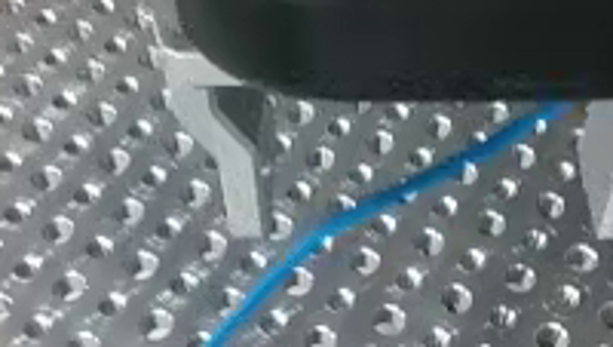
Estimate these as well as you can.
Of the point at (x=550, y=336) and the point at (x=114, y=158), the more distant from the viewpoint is the point at (x=114, y=158).
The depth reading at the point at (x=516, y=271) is 10 inches.
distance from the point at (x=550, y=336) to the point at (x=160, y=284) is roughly 4 inches
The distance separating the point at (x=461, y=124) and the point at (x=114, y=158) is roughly 4 inches.
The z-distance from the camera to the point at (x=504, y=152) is 11 inches.
